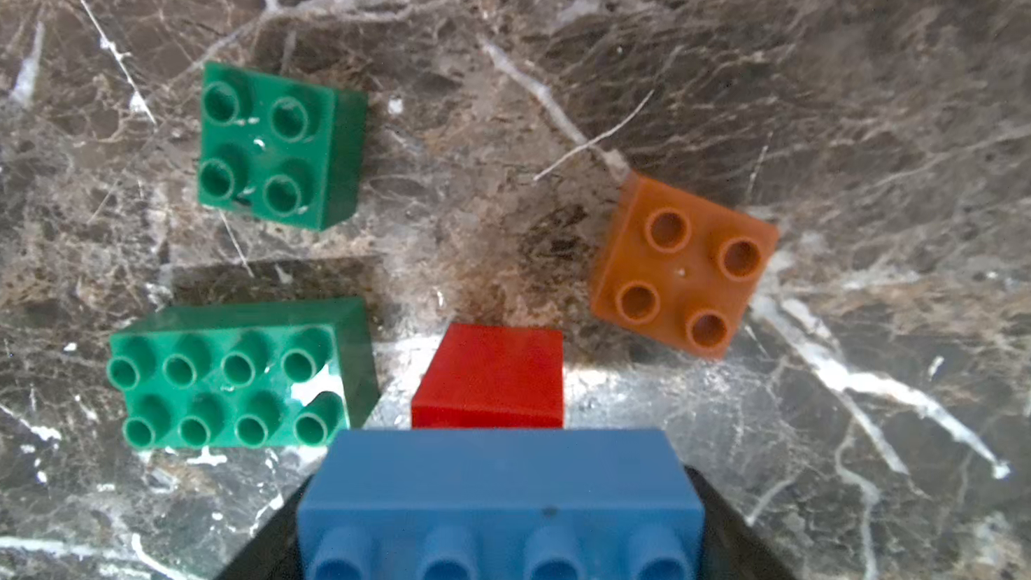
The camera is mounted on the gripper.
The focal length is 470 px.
Would you mind estimating how wide the orange square brick at (681,263) is?
a. 3 centimeters
b. 5 centimeters
c. 2 centimeters
a
camera to the orange square brick at (681,263) distance pls
a. 20 centimeters
b. 40 centimeters
c. 79 centimeters
d. 10 centimeters
d
Distance of the dark green square brick at (277,144) relative to the orange square brick at (681,263)?
a. 5 centimeters
b. 2 centimeters
c. 10 centimeters
c
Could you estimate how far the small red brick at (489,377) is from the camera?
a. 11 centimeters
b. 5 centimeters
c. 7 centimeters
a
Is it the dark green oblong brick at (240,373) or the light blue oblong studded brick at (499,536) that's farther from the camera?
a. the light blue oblong studded brick
b. the dark green oblong brick
b
In this picture, how far from the camera is the dark green square brick at (277,144)?
a. 6 centimeters
b. 11 centimeters
c. 19 centimeters
b
